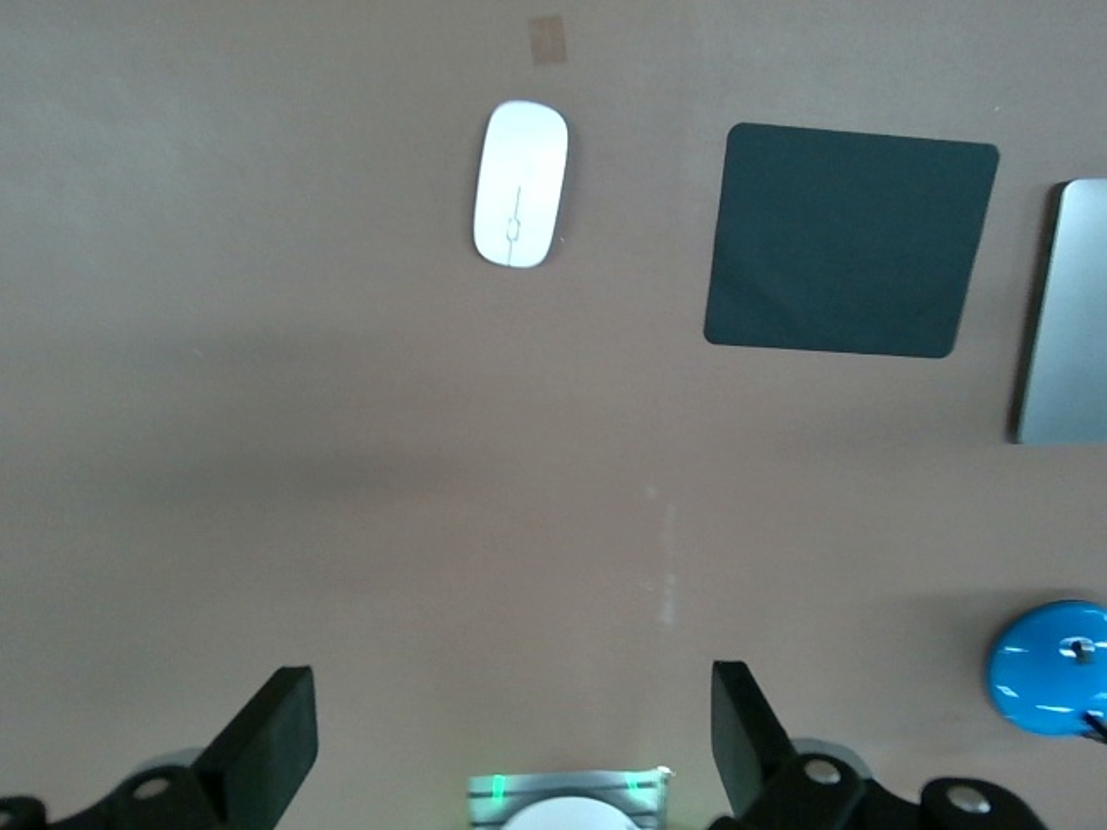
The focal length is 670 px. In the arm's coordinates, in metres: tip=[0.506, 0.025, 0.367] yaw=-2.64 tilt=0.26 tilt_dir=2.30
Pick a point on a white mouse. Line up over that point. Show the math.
White mouse: pixel (524, 154)
Where the gripper would land: (515, 341)
Offset right in the image ≈ 0.012 m
Offset up in the image ≈ 0.136 m
Image right, in the arm's axes = (cos(yaw), sin(yaw)) = (cos(-2.64), sin(-2.64)) = (-0.877, -0.481)
Image up, in the arm's axes = (-sin(yaw), cos(yaw)) = (0.481, -0.877)
Move = offset right · image right + offset up · image up = 0.012 · (-0.877, -0.481) + 0.136 · (0.481, -0.877) = (0.055, -0.125) m
New position = tip + move = (0.506, 0.025) + (0.055, -0.125) = (0.561, -0.100) m
Distance to move = √(0.055² + (-0.125)²) = 0.137 m
Lined up before moving (within 0.02 m)? 0.137 ≥ 0.02, so no
